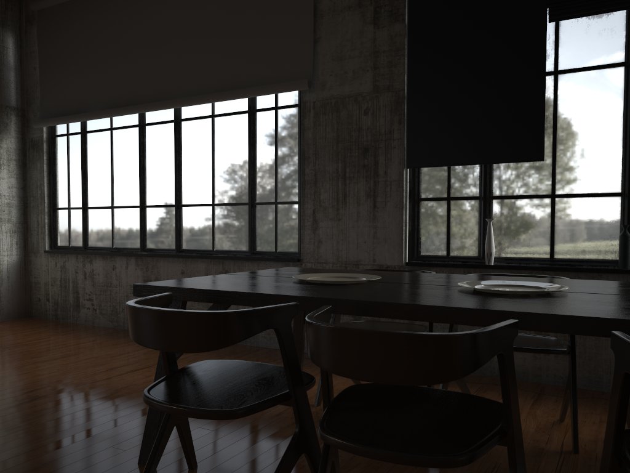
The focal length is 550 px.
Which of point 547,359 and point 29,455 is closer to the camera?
point 29,455

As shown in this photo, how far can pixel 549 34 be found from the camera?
15.2ft

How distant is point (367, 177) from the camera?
537cm

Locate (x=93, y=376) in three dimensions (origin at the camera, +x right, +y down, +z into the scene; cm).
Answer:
(-197, 108, 483)

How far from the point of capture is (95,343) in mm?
6209

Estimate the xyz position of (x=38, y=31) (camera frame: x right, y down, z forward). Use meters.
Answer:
(-3.89, -3.13, 7.67)

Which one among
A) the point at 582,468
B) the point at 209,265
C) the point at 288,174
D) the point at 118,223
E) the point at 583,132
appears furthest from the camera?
the point at 118,223

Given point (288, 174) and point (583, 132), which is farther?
point (288, 174)

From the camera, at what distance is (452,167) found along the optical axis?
506 centimetres

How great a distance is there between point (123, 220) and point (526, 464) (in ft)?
19.0

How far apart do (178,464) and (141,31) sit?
5561 mm

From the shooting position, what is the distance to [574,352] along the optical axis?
10.9ft

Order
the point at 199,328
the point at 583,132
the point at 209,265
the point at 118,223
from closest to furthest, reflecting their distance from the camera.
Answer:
the point at 199,328 < the point at 583,132 < the point at 209,265 < the point at 118,223

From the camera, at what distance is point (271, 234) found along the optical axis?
6.07 metres

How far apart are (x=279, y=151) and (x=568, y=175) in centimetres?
292

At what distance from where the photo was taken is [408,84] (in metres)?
5.14

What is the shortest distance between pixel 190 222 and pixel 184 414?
464 centimetres

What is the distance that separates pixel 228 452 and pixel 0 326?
5526mm

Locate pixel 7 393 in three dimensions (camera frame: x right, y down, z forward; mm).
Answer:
(-2431, 1104, 4314)

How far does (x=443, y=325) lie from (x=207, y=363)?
2801mm

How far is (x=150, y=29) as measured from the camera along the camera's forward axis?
21.8 ft

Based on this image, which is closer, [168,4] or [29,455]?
[29,455]

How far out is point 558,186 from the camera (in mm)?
4624
